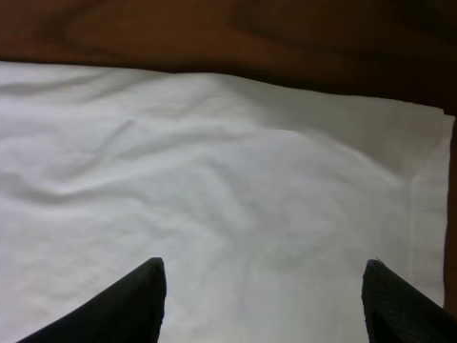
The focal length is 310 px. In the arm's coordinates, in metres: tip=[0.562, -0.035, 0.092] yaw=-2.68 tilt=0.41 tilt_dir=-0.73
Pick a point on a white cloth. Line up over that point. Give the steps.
White cloth: pixel (268, 184)
Spot straight below the gripper: (290, 219)
Gap right in the picture ~ -0.014 m
Gap up in the picture ~ 0.021 m
Picture right, in the arm's axes = (cos(yaw), sin(yaw)) = (cos(-2.68), sin(-2.68)) = (-0.895, -0.445)
Picture up, in the arm's axes = (-sin(yaw), cos(yaw)) = (0.445, -0.895)
Move = gap right * picture right + gap up * picture up = -0.014 * (-0.895, -0.445) + 0.021 * (0.445, -0.895) = (0.022, -0.013) m
New position = tip + move = (0.562, -0.035) + (0.022, -0.013) = (0.584, -0.048) m
Distance to move = sqrt(0.022**2 + (-0.013)**2) = 0.026 m
Already lined up (within 0.02 m)? 0.026 >= 0.02, so no
